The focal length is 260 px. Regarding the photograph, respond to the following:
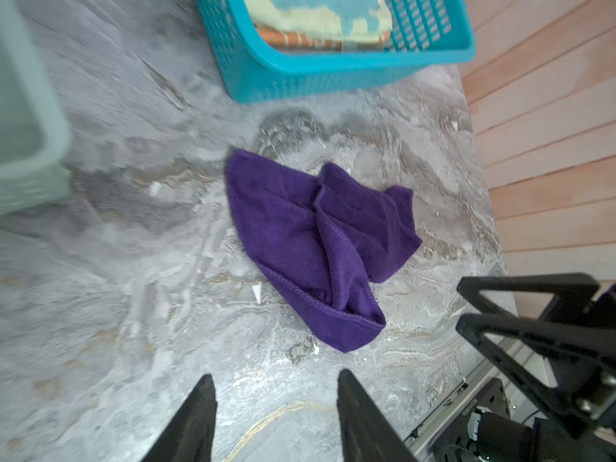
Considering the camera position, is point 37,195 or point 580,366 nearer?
point 37,195

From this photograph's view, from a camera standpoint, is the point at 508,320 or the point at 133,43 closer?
the point at 508,320

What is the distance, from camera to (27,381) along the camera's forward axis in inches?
5.88

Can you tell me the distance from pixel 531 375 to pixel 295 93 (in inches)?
12.05

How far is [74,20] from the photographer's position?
19.6 cm

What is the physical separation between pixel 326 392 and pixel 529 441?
0.28 metres

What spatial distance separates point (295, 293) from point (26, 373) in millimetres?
204

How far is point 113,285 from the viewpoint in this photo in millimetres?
186

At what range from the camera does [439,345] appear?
1.361 feet

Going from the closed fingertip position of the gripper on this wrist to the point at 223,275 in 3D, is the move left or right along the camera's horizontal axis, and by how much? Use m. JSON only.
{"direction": "left", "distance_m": 0.069}

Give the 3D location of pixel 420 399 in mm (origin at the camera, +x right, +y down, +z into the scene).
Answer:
(153, 217, 373)

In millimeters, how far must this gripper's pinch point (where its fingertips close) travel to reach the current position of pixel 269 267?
162

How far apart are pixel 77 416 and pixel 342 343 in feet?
0.72

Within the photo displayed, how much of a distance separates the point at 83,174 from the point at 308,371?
27.1 cm

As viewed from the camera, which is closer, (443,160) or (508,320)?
(508,320)

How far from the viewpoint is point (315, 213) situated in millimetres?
283

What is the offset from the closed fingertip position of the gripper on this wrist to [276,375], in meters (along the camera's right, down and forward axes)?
(-0.020, 0.083, 0.163)

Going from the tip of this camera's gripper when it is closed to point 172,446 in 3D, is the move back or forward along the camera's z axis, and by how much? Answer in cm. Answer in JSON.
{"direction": "back", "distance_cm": 3.4}

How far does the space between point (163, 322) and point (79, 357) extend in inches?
2.31

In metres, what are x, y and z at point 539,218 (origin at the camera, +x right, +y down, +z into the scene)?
(0.464, -0.023, 0.592)

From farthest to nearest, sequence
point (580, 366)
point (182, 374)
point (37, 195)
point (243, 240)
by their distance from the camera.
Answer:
point (243, 240) > point (182, 374) > point (580, 366) > point (37, 195)

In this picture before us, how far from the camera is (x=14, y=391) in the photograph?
0.476ft

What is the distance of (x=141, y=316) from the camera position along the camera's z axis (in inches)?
7.63

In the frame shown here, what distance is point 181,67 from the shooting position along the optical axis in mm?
244

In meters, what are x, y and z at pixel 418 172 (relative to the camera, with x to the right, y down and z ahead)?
(0.176, -0.088, 0.450)

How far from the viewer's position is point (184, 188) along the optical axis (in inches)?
9.02

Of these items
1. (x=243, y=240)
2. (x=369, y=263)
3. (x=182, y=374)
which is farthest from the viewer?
(x=369, y=263)
